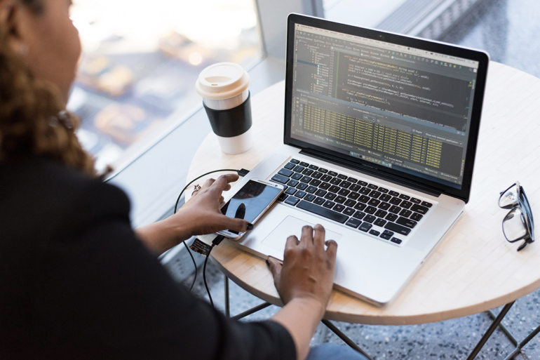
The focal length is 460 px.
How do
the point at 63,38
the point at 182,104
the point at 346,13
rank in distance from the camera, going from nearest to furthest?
the point at 63,38
the point at 182,104
the point at 346,13

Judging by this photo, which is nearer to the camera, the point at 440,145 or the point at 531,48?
the point at 440,145

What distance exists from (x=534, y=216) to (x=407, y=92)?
0.35m

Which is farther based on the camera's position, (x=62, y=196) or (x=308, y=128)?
(x=308, y=128)

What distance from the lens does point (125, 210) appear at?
0.54 meters

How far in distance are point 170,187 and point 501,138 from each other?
119 cm

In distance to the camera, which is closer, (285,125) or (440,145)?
(440,145)

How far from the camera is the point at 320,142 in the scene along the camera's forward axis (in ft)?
3.56

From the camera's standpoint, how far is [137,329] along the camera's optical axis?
51 cm

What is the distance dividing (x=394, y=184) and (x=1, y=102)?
0.76m

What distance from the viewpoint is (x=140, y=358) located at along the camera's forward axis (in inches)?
20.4

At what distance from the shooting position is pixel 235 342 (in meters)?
0.58

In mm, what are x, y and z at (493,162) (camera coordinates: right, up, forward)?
(508, 40, 1043)

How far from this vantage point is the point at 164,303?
52 centimetres

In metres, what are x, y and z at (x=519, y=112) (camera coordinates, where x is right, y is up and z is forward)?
(0.63, 0.17, 1.16)

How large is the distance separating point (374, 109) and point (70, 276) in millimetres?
691

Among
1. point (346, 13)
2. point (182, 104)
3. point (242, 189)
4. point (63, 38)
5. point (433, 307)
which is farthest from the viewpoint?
point (346, 13)

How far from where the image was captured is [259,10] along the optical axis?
78.0 inches

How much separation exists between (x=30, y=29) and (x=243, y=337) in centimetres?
46

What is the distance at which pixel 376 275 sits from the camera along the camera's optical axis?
32.0 inches

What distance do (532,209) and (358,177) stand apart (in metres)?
0.35

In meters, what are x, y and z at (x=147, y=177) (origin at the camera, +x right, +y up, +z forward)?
(-0.48, 0.01, 1.81)

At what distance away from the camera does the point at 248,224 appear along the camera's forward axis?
3.04 feet
